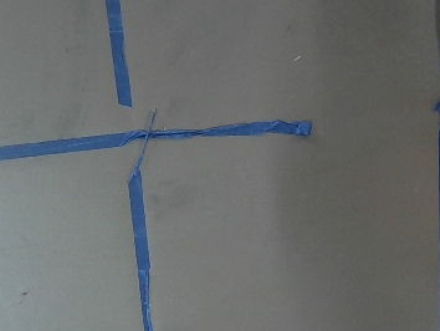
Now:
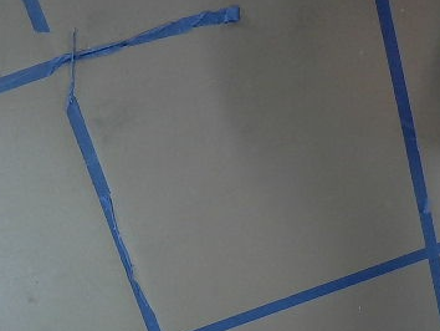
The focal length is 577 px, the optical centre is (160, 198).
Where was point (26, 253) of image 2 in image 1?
[55, 307]
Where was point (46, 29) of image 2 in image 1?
[129, 104]
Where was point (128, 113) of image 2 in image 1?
[186, 197]
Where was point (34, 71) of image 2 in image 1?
[108, 139]
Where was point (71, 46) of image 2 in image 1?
[148, 124]
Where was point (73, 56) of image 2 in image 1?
[148, 134]
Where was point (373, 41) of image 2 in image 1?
[429, 182]
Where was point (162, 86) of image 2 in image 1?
[223, 179]
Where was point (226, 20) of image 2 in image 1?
[298, 132]
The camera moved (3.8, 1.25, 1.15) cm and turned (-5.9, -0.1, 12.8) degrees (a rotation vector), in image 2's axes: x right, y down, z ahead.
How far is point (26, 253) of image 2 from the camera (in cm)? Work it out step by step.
In image 1: (55, 307)
Lens distortion: small
With the camera's turn undone = (55, 307) rotated by (5.9, 0.1, -12.8) degrees = (77, 267)
Shift in x = 77 - 26 = 51 px
Pixels from centre = 77 - 160 = -83 px
Depth = (focal length * move right - pixels from centre * move ahead) / shift = (577 * 3.8 - (-83) * 1.15) / 51 = (2192.6 - (-95.45)) / 51 = 2288.05 / 51 = 44.9 cm
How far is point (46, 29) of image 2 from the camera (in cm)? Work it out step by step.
In image 1: (129, 104)
Lens distortion: small
With the camera's turn undone = (129, 104) rotated by (5.9, 0.1, -12.8) degrees = (102, 52)
Shift in x = 102 - 46 = 56 px
Pixels from centre = 102 - 160 = -58 px
Depth = (focal length * move right - pixels from centre * move ahead) / shift = (577 * 3.8 - (-58) * 1.15) / 56 = (2192.6 - (-66.7)) / 56 = 2259.3 / 56 = 40.3 cm
